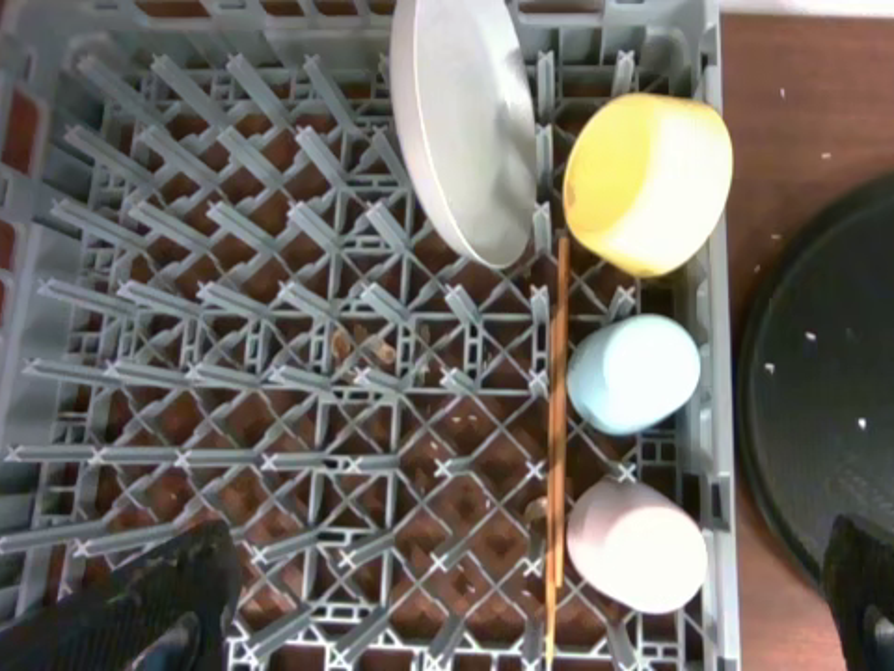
In reality, the yellow bowl is 10.7 cm wide.
